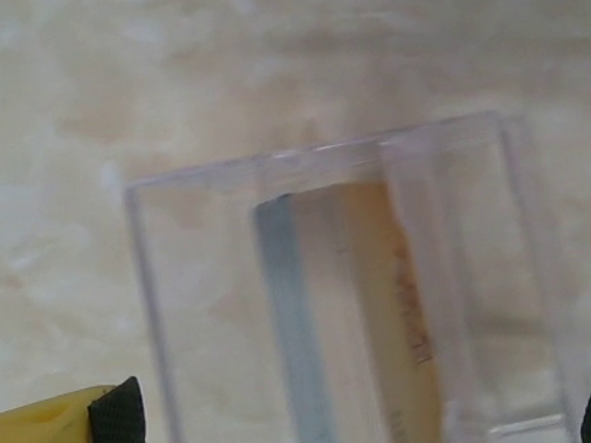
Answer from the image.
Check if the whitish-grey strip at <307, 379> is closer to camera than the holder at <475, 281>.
yes

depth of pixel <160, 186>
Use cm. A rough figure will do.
Somewhere near 21 centimetres.

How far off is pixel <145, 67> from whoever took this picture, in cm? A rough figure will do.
It's 22 centimetres away.

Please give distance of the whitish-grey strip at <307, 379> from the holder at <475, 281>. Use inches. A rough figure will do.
roughly 3 inches

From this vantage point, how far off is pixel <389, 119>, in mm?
Maybe 200 millimetres.

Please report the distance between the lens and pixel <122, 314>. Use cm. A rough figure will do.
Close to 22 centimetres.

